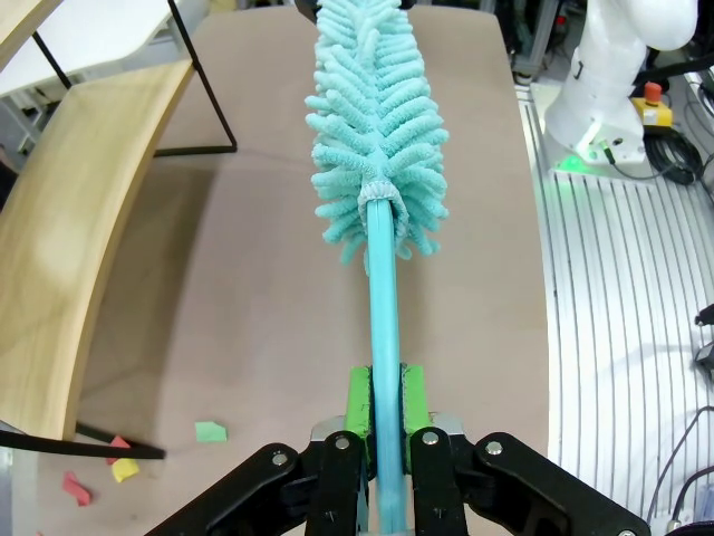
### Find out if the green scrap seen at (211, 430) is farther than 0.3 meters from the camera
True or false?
True

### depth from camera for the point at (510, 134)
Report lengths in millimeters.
516 millimeters

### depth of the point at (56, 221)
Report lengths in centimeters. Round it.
30 centimeters

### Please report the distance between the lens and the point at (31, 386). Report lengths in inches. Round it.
9 inches

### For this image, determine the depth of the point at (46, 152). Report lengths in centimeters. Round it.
35 centimeters

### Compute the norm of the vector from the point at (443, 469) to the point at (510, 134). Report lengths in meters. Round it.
0.52 meters

